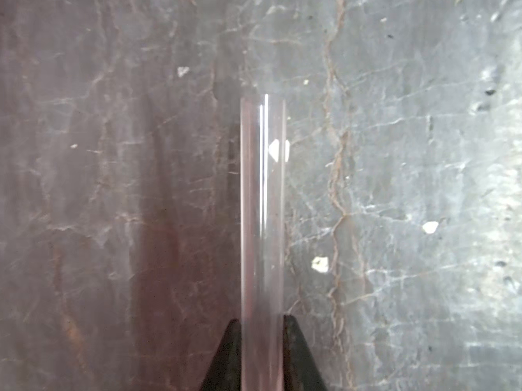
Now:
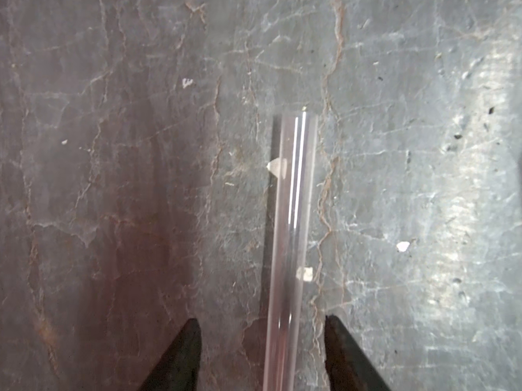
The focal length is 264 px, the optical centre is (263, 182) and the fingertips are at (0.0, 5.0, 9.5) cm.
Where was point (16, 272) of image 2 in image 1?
[43, 276]
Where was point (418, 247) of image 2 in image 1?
[450, 227]
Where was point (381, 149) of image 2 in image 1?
[396, 117]
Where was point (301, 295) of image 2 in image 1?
[317, 287]
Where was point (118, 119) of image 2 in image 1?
[120, 117]
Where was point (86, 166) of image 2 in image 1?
[95, 167]
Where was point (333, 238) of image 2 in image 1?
[348, 223]
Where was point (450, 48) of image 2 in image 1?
out of view
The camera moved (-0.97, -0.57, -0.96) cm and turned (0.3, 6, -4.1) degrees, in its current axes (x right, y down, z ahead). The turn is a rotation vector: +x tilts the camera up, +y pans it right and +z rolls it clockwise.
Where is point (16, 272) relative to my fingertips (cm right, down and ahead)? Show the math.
In image 1: (43, 276)
Lens distortion: small
Corrected for the turn = (43, 276) rotated by (-0.3, -6, 4.1) degrees = (-16, 269)
Disparity in x = -16 - 16 = -32 px
Pixels from centre = -16 - 263 = -279 px
Depth = (focal length * move right - pixels from centre * move ahead) / disparity = (264 * (-0.97) - (-279) * (-0.96)) / (-32) = (-256.08 - 267.84) / (-32) = -523.92 / (-32) = 16.4 cm
Right of the camera ≈ -15.4 cm
Down from the camera ≈ 5.3 cm
Offset = (right, down, depth) - fingertips = (-15.4, 5.3, 16.4) - (0.0, 5.0, 9.5) = (-15.4, 0.3, 6.9) cm
Between the fingers? no
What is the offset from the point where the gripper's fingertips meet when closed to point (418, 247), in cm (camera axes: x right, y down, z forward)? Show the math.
In image 1: (450, 227)
Lens distortion: small
Corrected for the turn = (450, 227) rotated by (-0.3, -6, 4.1) degrees = (408, 237)
Disparity in x = 408 - 418 = -10 px
Pixels from centre = 408 - 263 = 145 px
Depth = (focal length * move right - pixels from centre * move ahead) / disparity = (264 * (-0.97) - 145 * (-0.96)) / (-10) = (-256.08 - (-139.2)) / (-10) = -116.88 / (-10) = 11.7 cm
Right of the camera ≈ 6.9 cm
Down from the camera ≈ 2.7 cm
Offset = (right, down, depth) - fingertips = (6.9, 2.7, 11.7) - (0.0, 5.0, 9.5) = (6.9, -2.3, 2.2) cm
Between the fingers? no
